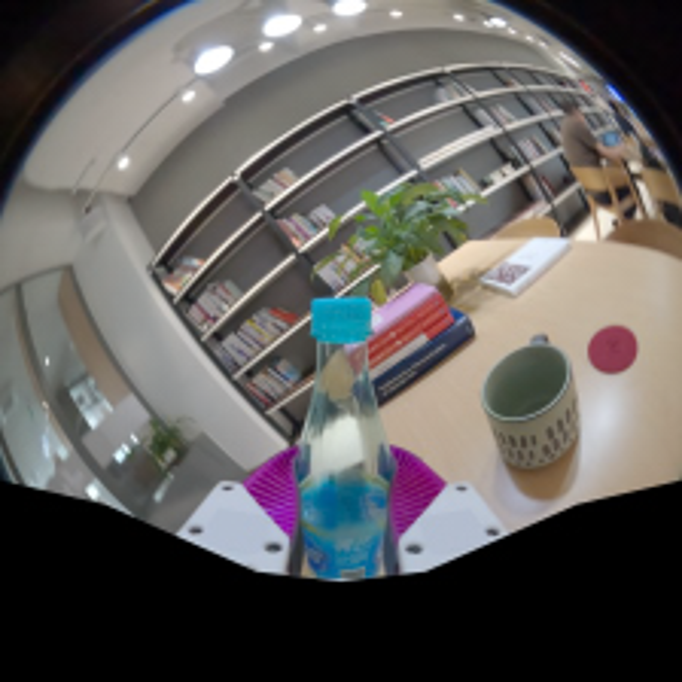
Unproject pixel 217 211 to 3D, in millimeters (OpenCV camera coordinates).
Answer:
(-1064, -1098, 1900)

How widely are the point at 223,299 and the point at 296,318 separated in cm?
61.4

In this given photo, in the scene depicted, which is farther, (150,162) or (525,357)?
(150,162)

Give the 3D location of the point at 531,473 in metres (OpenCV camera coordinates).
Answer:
(0.188, 0.133, 0.186)

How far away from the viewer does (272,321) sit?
2039 mm

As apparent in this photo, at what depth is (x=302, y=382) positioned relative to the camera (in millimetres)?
2157

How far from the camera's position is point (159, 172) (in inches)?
68.75

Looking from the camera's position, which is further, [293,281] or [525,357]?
[293,281]

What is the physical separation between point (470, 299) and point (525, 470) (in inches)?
19.13

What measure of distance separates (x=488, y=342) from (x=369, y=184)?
1921 mm

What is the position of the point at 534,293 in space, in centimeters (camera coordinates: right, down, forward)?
(38.1, -9.2, 41.9)

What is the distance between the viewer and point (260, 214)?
1.67 meters

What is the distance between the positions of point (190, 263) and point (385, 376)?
2.04m

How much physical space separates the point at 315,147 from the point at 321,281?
3.880 ft

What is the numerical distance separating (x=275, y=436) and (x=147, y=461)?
1307mm

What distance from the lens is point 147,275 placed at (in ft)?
5.80

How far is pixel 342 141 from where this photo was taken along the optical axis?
174.5cm

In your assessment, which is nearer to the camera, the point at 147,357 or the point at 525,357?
the point at 525,357

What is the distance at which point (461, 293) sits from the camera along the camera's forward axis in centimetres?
67.0

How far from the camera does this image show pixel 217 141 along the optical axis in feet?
5.62

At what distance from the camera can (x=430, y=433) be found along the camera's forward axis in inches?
13.72
